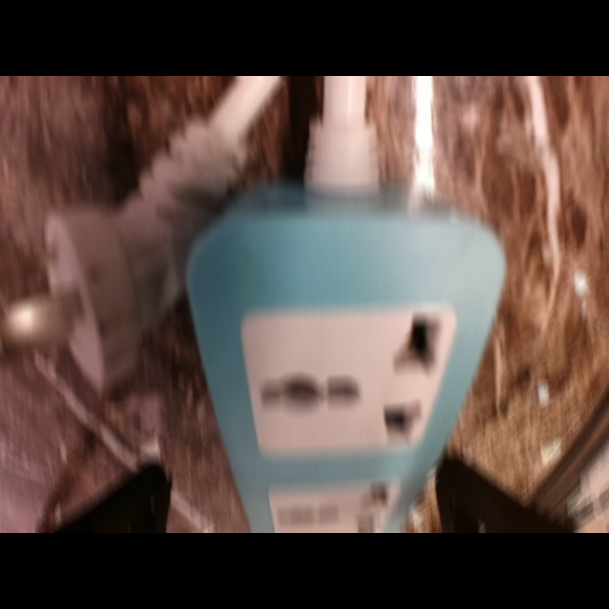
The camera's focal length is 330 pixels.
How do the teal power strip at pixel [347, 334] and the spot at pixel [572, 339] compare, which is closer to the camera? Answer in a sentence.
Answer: Between the spot at pixel [572, 339] and the teal power strip at pixel [347, 334], the nearer to the camera turns out to be the teal power strip at pixel [347, 334].
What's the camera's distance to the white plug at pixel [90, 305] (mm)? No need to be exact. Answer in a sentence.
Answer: The camera sees the white plug at pixel [90, 305] at a depth of 43 mm.
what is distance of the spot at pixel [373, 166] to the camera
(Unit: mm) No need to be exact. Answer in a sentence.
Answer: The range from the camera to the spot at pixel [373, 166] is 51 mm.
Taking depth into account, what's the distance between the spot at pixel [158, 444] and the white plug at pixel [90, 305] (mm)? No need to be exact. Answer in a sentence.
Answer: The distance of the spot at pixel [158, 444] from the white plug at pixel [90, 305] is about 88 mm.
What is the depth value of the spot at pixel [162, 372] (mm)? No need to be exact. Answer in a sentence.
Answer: The spot at pixel [162, 372] is at a depth of 92 mm.
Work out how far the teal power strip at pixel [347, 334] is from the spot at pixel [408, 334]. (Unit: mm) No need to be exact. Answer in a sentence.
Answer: The actual distance between the teal power strip at pixel [347, 334] and the spot at pixel [408, 334] is close to 10 mm.
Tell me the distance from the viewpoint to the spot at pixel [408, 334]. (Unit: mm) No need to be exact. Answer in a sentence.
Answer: The distance from the camera to the spot at pixel [408, 334] is 49 mm.
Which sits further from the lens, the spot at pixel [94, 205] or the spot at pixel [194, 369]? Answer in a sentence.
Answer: Given the spot at pixel [194, 369] and the spot at pixel [94, 205], the farther one from the lens is the spot at pixel [194, 369].
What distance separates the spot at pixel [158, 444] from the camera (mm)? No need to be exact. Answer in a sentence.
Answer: From where the picture was taken, the spot at pixel [158, 444] is about 110 mm away.
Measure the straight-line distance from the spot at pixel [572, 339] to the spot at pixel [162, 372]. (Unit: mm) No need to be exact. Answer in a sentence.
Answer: The 3D distance between the spot at pixel [572, 339] and the spot at pixel [162, 372] comes to 141 mm.
